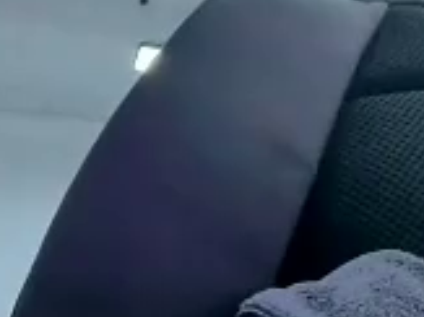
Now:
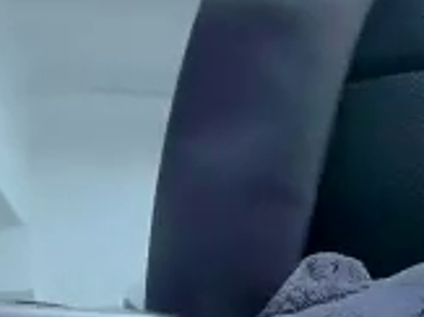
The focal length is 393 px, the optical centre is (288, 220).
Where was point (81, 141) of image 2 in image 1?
[9, 164]
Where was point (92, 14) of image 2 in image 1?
[29, 33]
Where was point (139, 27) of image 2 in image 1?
[75, 49]
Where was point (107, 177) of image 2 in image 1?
[35, 204]
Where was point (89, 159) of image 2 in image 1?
[16, 184]
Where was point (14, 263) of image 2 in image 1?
out of view
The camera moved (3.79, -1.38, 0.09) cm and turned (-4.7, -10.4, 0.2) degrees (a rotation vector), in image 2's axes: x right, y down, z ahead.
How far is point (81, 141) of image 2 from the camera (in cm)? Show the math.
Same point in image 1: (9, 164)
Lens distortion: too large to triangulate
Depth by eye ~ 314.5 cm
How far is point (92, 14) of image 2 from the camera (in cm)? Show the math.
Same point in image 1: (29, 33)
Lens distortion: too large to triangulate
Depth by eye ~ 250.8 cm
